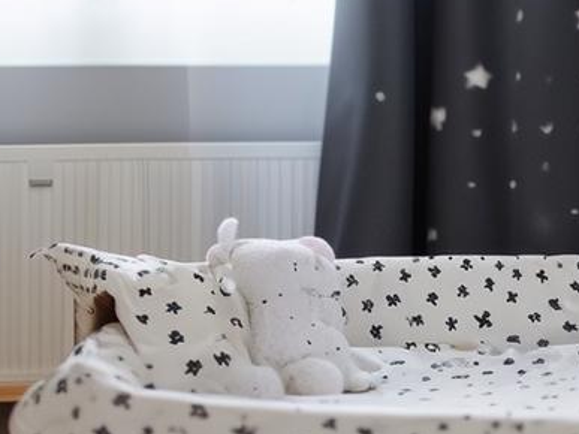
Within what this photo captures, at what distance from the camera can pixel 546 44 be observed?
2.44 m

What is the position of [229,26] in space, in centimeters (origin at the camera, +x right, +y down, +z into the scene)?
(-12, -37, 261)

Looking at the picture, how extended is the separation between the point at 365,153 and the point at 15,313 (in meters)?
0.71

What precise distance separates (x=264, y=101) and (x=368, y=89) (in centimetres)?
27

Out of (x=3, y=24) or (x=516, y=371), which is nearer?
(x=516, y=371)

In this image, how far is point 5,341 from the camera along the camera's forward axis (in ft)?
8.34

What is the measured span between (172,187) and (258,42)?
13.3 inches

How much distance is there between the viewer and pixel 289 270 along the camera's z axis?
79.9 inches

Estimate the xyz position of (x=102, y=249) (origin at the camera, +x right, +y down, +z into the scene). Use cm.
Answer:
(-35, 6, 256)

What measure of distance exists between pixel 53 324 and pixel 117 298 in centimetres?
60

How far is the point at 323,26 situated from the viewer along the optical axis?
2.62m

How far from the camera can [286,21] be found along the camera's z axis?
2.61m

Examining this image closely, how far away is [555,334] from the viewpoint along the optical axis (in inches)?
86.3

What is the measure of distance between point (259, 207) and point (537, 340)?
2.07ft

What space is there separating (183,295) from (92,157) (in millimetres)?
620

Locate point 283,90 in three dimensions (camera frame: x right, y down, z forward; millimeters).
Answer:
(-11, -247, 2612)

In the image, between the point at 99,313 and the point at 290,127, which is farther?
the point at 290,127

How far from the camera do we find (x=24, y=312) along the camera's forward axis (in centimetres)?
254

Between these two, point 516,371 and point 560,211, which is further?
point 560,211

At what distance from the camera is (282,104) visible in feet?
8.58

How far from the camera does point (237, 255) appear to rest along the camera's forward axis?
6.67ft
